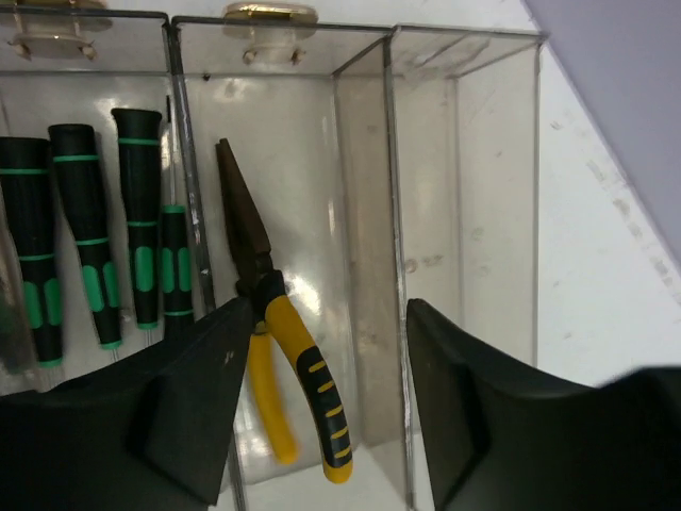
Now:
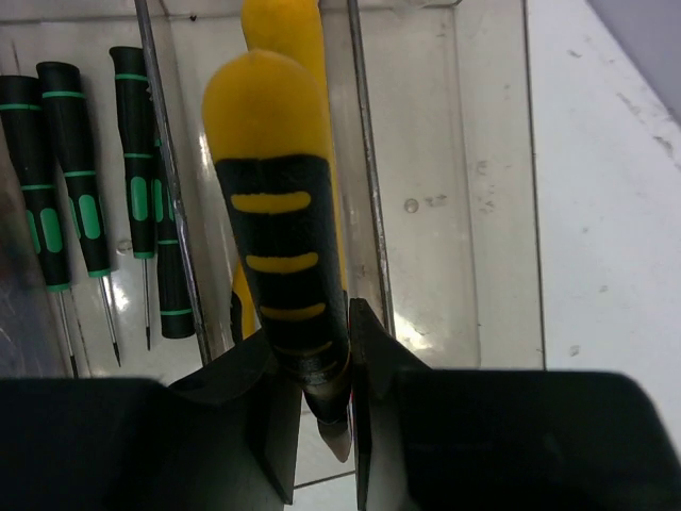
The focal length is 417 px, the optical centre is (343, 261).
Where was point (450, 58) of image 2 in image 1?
[451, 126]
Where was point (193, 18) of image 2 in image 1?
[206, 78]
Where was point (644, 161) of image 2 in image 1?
[606, 221]
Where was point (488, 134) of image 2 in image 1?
[488, 206]
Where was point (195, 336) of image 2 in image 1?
hidden
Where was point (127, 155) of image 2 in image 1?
[130, 224]
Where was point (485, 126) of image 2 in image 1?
[485, 197]
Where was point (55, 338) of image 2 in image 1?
hidden
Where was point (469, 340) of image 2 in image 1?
hidden
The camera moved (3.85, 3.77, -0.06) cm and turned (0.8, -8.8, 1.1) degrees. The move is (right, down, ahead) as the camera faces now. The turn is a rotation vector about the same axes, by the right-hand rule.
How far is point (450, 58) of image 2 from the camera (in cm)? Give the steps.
In image 1: (451, 126)
Lens distortion: small
With the camera's turn undone = (451, 126) rotated by (-0.8, 8.8, -1.1) degrees = (519, 123)
Shift in x = 519 - 450 = 69 px
Pixels from centre = 519 - 343 = 176 px
Depth = (focal length * move right - pixels from centre * move ahead) / shift = (417 * 3.85 - 176 * (-0.06)) / 69 = (1605.45 - (-10.56)) / 69 = 1616.01 / 69 = 23.4 cm
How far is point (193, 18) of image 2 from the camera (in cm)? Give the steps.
In image 1: (206, 78)
Lens distortion: small
With the camera's turn undone = (206, 78) rotated by (-0.8, 8.8, -1.1) degrees = (271, 94)
Shift in x = 271 - 193 = 78 px
Pixels from centre = 271 - 343 = -72 px
Depth = (focal length * move right - pixels from centre * move ahead) / shift = (417 * 3.85 - (-72) * (-0.06)) / 78 = (1605.45 - 4.32) / 78 = 1601.13 / 78 = 20.5 cm
